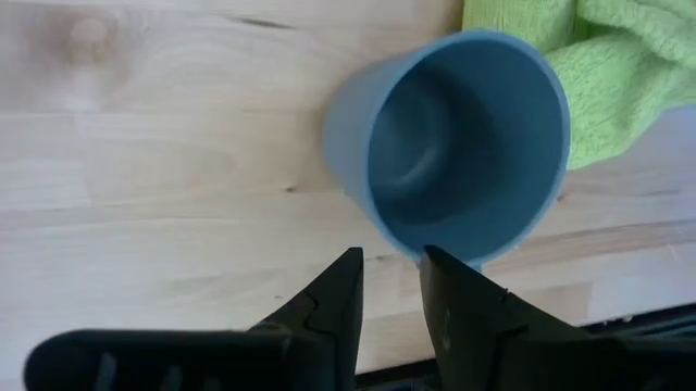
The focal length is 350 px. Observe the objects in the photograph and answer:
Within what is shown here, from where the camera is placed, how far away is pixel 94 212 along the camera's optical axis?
18.3 centimetres

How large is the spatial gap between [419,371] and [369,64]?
8.91 inches

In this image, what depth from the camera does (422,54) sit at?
0.367 ft

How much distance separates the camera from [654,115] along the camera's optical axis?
203 millimetres

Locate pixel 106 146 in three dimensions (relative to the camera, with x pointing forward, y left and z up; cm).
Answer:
(17.6, 12.4, 2.7)

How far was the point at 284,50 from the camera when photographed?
0.185 meters

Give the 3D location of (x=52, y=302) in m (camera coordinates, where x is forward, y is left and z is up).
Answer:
(0.191, 0.163, -0.056)

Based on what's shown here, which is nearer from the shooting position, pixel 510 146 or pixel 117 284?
pixel 510 146

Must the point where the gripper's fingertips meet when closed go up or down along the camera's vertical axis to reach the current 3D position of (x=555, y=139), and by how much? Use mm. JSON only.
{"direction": "up", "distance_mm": 43}

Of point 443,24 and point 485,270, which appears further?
point 485,270

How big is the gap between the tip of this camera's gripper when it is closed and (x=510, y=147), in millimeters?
91

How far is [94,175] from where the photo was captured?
17.8 centimetres

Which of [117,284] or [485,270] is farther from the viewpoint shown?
[485,270]

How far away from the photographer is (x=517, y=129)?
15.5 centimetres

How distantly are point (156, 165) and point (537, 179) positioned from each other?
0.607 ft

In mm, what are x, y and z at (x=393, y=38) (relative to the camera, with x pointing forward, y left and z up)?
(198, -24, 91)

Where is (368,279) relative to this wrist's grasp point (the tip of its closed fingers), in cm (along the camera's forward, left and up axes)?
(12.9, -0.1, -3.5)

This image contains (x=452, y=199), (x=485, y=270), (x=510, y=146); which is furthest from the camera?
(x=485, y=270)

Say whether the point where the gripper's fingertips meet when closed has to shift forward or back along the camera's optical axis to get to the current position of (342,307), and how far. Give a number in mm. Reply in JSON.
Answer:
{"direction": "back", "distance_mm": 44}

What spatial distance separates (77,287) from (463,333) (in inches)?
8.36

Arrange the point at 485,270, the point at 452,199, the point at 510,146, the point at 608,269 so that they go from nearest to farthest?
1. the point at 510,146
2. the point at 452,199
3. the point at 485,270
4. the point at 608,269

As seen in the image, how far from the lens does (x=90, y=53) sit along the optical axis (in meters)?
0.163

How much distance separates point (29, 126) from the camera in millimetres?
165

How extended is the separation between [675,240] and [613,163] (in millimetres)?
120

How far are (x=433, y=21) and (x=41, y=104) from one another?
0.204 metres

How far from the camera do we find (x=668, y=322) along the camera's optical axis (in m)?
0.348

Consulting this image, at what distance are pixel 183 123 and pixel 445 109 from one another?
141mm
